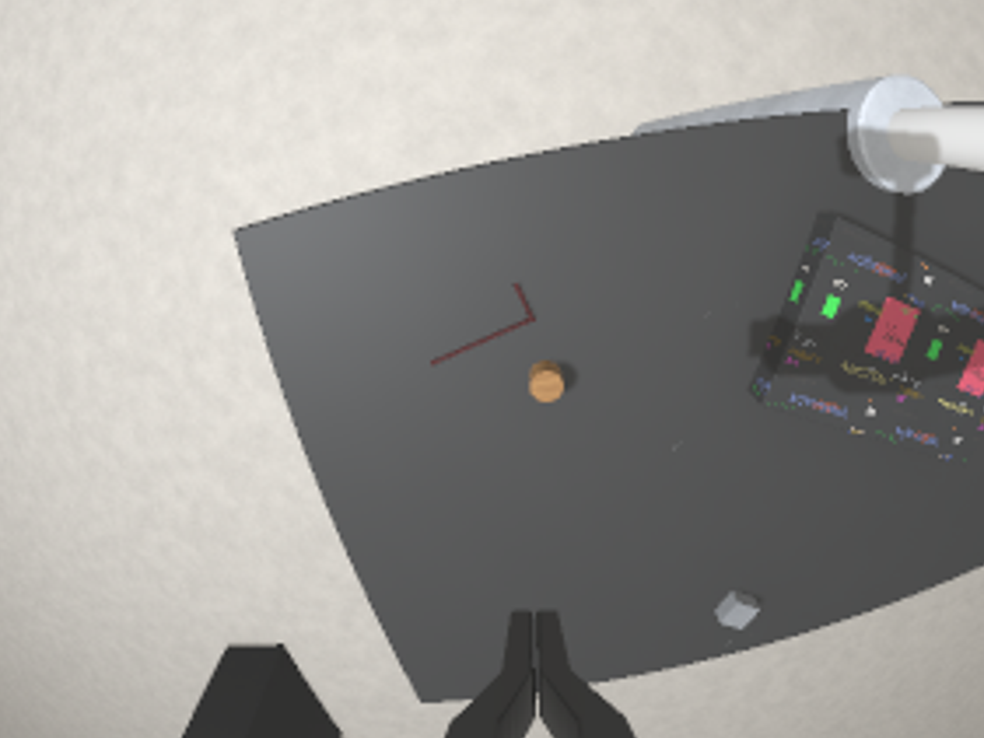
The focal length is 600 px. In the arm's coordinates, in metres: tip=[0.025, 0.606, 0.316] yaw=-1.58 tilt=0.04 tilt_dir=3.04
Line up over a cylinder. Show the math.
Cylinder: pixel (544, 382)
Spot straight below the gripper: (527, 321)
Gap right in the picture ≈ 0.010 m
Gap up in the picture ≈ -0.039 m
Picture right, in the arm's axes = (cos(yaw), sin(yaw)) = (cos(-1.58), sin(-1.58)) = (-0.009, -1.000)
Picture up, in the arm's axes = (-sin(yaw), cos(yaw)) = (1.000, -0.009)
Move = gap right × picture right + gap up × picture up = 0.010 × (-0.009, -1.000) + (-0.039) × (1.000, -0.009) = (-0.039, -0.010) m
Goal = tip + move = (0.025, 0.606) + (-0.039, -0.010) = (-0.014, 0.596) m
Distance to move = √((-0.039)² + (-0.010)²) = 0.040 m
Already lined up (within 0.02 m)? 0.040 ≥ 0.02, so no
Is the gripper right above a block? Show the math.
Block: pixel (737, 610)
Spot straight below the gripper: (527, 321)
Gap right in the picture ≈ 0.187 m
Gap up in the picture ≈ -0.275 m
Picture right, in the arm's axes = (cos(yaw), sin(yaw)) = (cos(-1.58), sin(-1.58)) = (-0.009, -1.000)
Picture up, in the arm's axes = (-sin(yaw), cos(yaw)) = (1.000, -0.009)
Move = gap right × picture right + gap up × picture up = 0.187 × (-0.009, -1.000) + (-0.275) × (1.000, -0.009) = (-0.277, -0.185) m
Goal = tip + move = (0.025, 0.606) + (-0.277, -0.185) = (-0.252, 0.421) m
Distance to move = √((-0.277)² + (-0.185)²) = 0.333 m
Lined up (within 0.02 m)? 0.333 ≥ 0.02, so no
